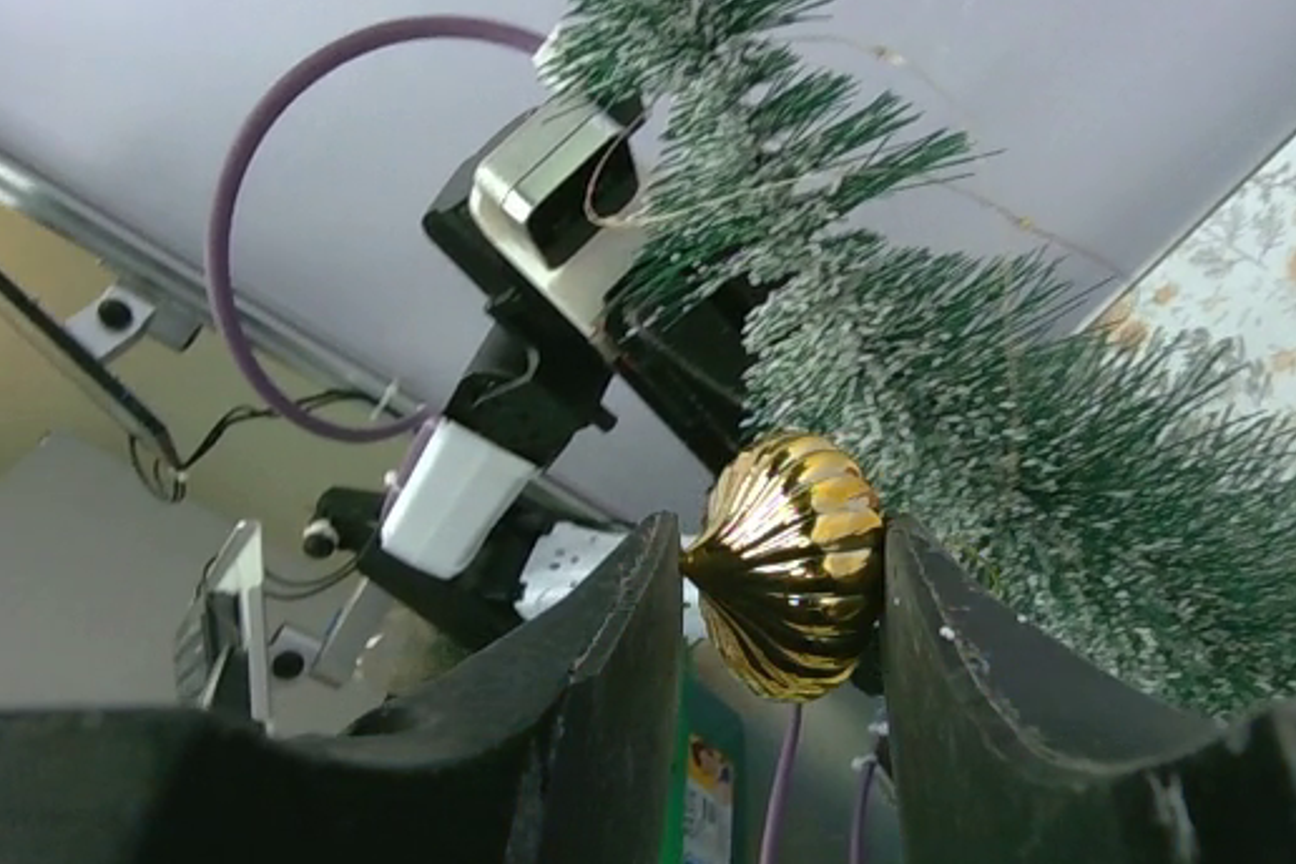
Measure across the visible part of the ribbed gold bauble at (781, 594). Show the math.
Real size ≈ 3.8 cm
Edge pixels: (778, 698), (787, 430)
Size in pixels = √((787 − 778)² + (698 − 430)²) = 268 px
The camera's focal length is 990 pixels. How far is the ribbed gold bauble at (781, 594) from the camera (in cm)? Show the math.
Distance from the camera = focal length × real size ÷ size in pixels = 990 × 3.8 ÷ 268 = 14.0 cm
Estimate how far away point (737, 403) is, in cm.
31.2
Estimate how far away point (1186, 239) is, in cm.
70.1
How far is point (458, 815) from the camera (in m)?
0.050
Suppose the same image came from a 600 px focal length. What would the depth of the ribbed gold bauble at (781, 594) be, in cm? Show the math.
Distance from the camera = focal length × real size ÷ size in pixels = 600 × 3.8 ÷ 268 = 8.5 cm
